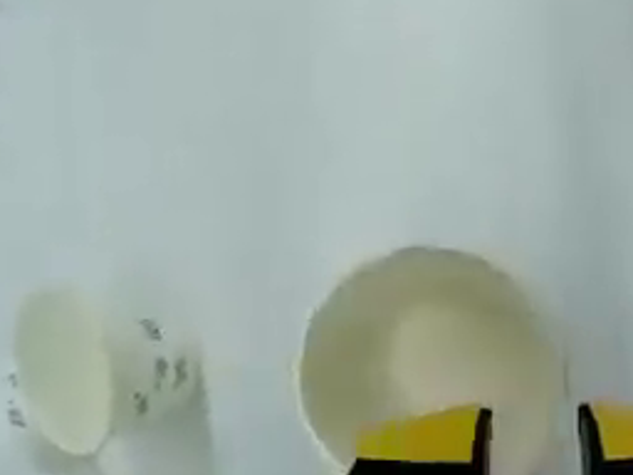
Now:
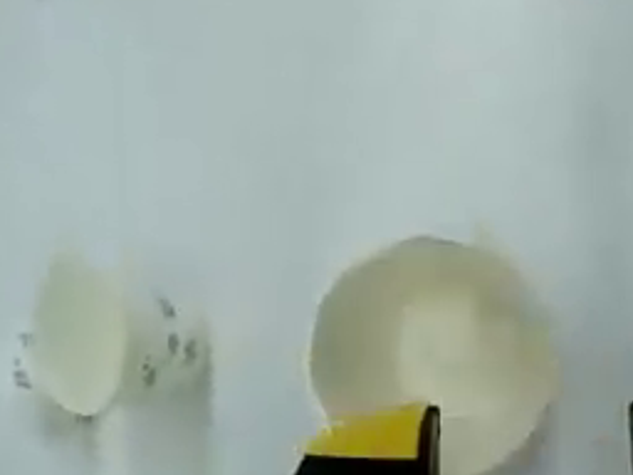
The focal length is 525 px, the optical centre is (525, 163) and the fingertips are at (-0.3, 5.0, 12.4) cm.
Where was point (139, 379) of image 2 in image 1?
[131, 408]
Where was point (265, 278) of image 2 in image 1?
[250, 289]
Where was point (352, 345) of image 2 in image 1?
[343, 360]
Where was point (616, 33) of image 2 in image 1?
[600, 7]
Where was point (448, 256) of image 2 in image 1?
[439, 265]
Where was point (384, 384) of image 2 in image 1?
[378, 400]
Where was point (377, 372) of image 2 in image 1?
[369, 388]
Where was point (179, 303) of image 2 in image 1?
[164, 325]
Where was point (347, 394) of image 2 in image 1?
[338, 412]
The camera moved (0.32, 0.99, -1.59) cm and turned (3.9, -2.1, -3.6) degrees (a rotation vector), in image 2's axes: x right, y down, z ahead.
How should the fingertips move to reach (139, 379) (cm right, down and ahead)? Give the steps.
Same point in image 1: (131, 408)
Lens distortion: too large to triangulate
Estimated depth ≈ 17.0 cm
Right of the camera ≈ -17.1 cm
Down from the camera ≈ 9.6 cm
Offset = (right, down, depth) - fingertips = (-17.1, 9.6, 17.0) - (-0.3, 5.0, 12.4) = (-16.8, 4.6, 4.6) cm
If I closed now, would that point be between the fingertips? no
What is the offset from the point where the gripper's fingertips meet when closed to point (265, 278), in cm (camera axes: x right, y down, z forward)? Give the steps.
Same point in image 1: (250, 289)
Lens distortion: large, but it has little effect on this depth
With the camera's turn undone = (250, 289) rotated by (-3.9, 2.1, 3.6) degrees = (261, 308)
Parallax in y = 308 - 278 = 30 px
Pixels from centre = 308 - 163 = 145 px
Depth = (focal length · move down - pixels from centre · move ahead) / parallax = (525 · 0.99 - 145 · (-1.59)) / 30 = (519.75 - (-230.55)) / 30 = 750.3 / 30 = 25.0 cm
Right of the camera ≈ -13.8 cm
Down from the camera ≈ 6.1 cm
Offset = (right, down, depth) - fingertips = (-13.8, 6.1, 25.0) - (-0.3, 5.0, 12.4) = (-13.5, 1.1, 12.6) cm
If I closed now, would that point be between the fingertips? no
